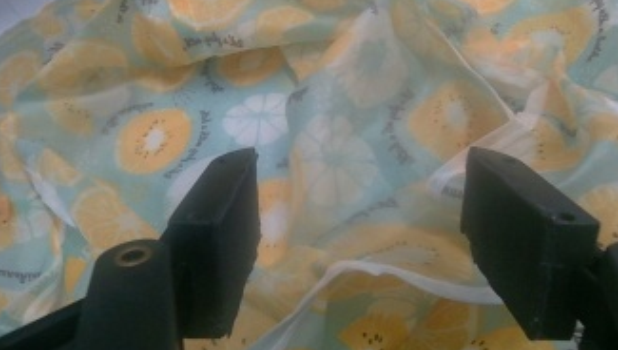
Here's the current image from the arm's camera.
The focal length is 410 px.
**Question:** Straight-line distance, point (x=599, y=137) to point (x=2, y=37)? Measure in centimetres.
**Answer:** 29.1 cm.

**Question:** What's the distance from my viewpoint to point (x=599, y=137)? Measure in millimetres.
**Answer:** 119 mm.

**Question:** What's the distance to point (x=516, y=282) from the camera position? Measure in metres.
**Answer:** 0.078 m.

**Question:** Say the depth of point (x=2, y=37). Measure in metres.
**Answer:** 0.234 m.

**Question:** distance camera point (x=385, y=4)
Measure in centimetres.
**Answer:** 19.5 cm.

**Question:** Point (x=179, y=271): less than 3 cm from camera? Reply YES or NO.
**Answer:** NO.

